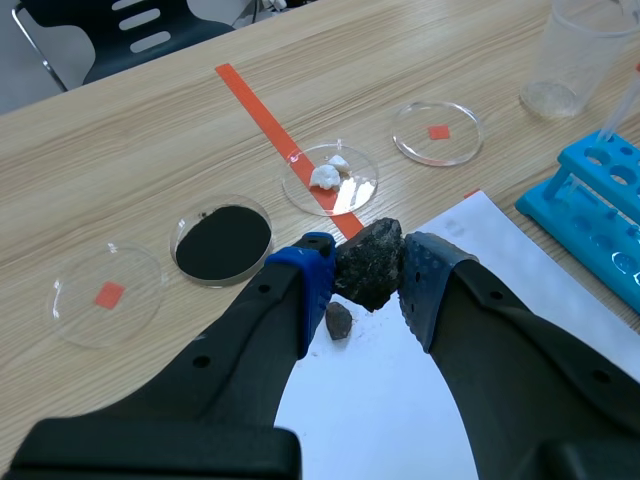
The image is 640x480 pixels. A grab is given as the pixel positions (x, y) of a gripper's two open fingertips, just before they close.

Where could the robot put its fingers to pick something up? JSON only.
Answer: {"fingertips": [[313, 166], [348, 191]]}

